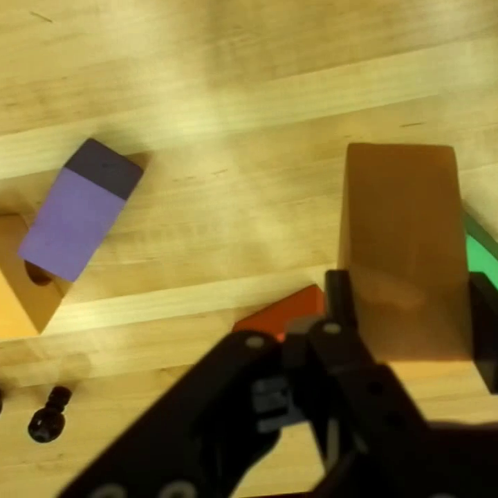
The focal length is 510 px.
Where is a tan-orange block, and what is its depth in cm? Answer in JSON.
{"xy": [403, 237], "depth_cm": 15.9}
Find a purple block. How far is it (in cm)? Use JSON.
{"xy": [81, 208], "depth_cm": 28.6}
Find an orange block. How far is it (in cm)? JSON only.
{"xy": [10, 294], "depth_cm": 32.1}
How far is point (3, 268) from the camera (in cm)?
31.2
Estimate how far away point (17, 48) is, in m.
0.27
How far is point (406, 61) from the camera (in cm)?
27.6
